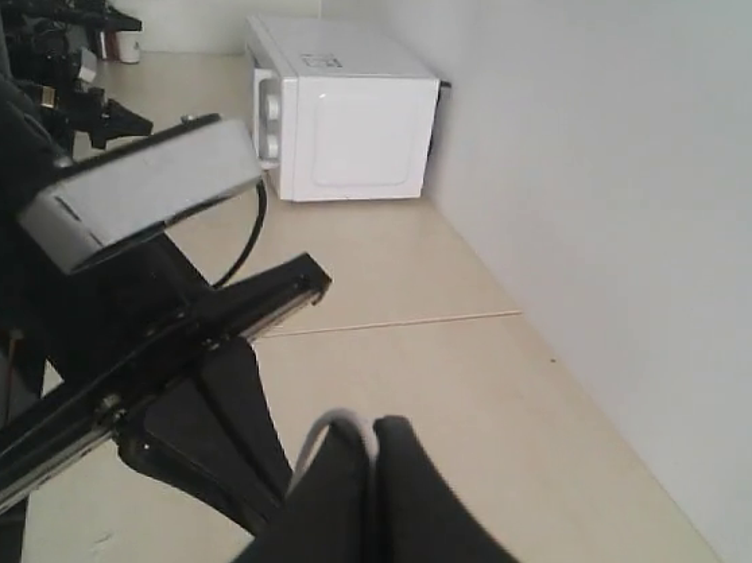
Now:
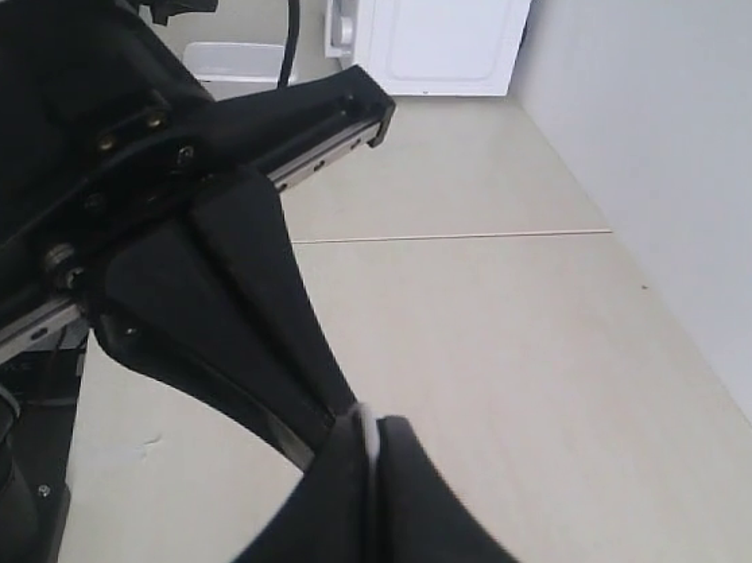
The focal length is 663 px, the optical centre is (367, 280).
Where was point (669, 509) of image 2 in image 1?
[588, 560]
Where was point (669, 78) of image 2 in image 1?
[551, 179]
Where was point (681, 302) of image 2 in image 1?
[584, 371]
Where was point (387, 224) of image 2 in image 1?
[319, 317]
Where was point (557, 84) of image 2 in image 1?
[462, 185]
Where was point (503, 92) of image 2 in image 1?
[417, 194]
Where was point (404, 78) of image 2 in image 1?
[328, 186]
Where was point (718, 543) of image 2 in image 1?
out of view
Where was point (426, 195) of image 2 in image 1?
[354, 289]
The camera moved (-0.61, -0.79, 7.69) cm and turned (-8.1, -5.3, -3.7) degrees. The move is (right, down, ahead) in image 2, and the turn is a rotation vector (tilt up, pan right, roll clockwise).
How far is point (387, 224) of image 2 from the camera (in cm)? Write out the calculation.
Same point in image 1: (319, 317)
Lens distortion: small
With the camera's turn undone = (319, 317) rotated by (8.1, 5.3, 3.7) degrees = (381, 222)
Parallax in x = 381 - 387 = -6 px, too small to triangulate
Depth ~ 91.6 cm
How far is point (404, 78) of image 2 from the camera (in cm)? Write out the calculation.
Same point in image 1: (328, 186)
Lens distortion: small
With the camera's turn undone = (328, 186) rotated by (8.1, 5.3, 3.7) degrees = (399, 87)
Parallax in y = 87 - 78 = 9 px, too small to triangulate
Depth ~ 115.2 cm
